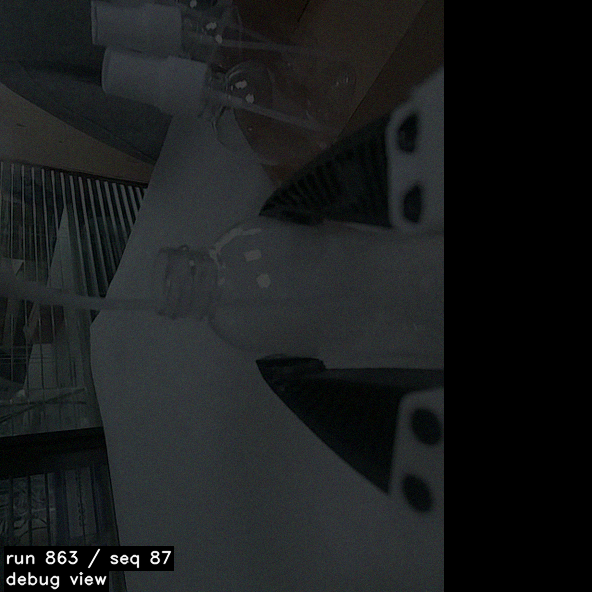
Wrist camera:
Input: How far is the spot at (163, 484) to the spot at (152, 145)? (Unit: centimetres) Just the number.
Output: 38.7
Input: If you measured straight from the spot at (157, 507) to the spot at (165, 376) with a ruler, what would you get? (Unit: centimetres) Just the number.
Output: 13.9
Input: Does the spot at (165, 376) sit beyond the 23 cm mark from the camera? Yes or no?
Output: Yes.
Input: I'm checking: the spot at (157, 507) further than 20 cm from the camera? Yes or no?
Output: Yes.
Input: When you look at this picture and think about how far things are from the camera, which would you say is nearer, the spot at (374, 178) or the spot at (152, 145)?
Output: spot at (374, 178)
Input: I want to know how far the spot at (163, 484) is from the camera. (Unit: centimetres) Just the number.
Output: 44.4
